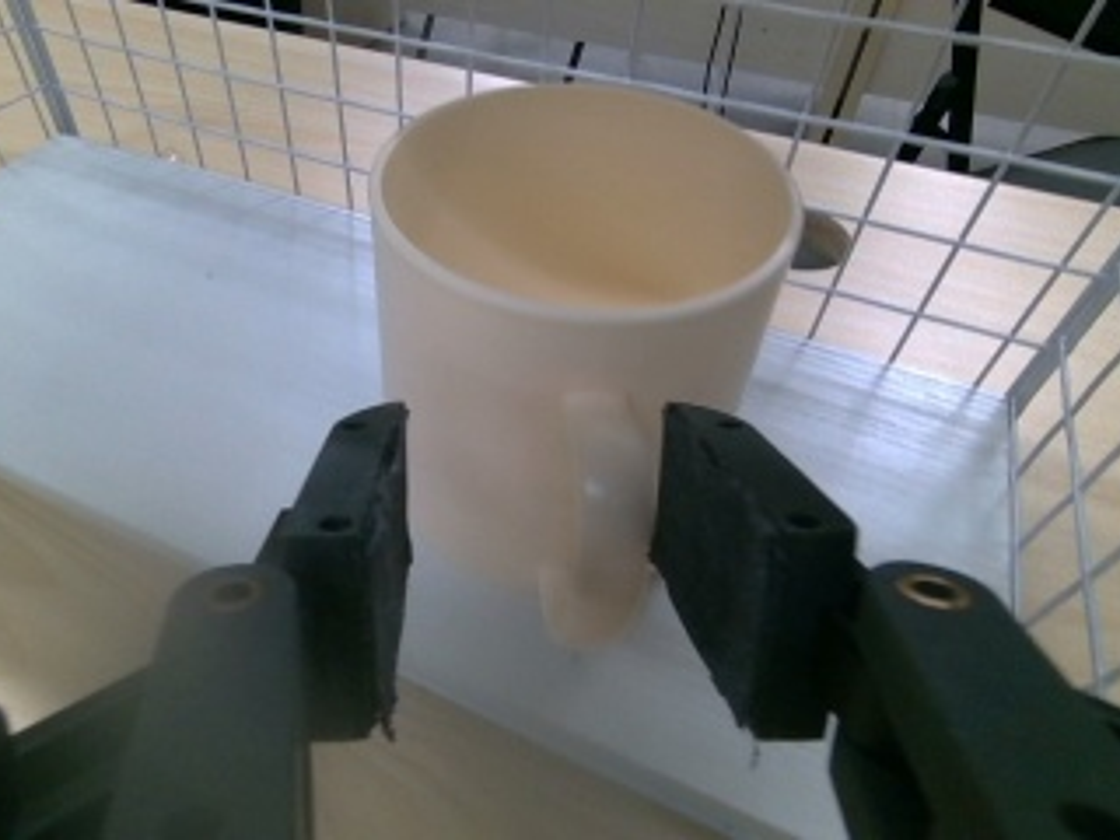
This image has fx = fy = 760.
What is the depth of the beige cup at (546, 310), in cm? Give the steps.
Actual size ≈ 11.4 cm
Edge pixels: (455, 562), (626, 92)
Size in the image = √((626 - 455)² + (562 - 92)²) = 500 px
Depth = focal length × actual size / size in the image = 760 × 11.4 / 500 = 17.3 cm
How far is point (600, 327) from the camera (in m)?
0.119
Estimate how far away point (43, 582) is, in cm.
20.8
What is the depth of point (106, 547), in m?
0.216
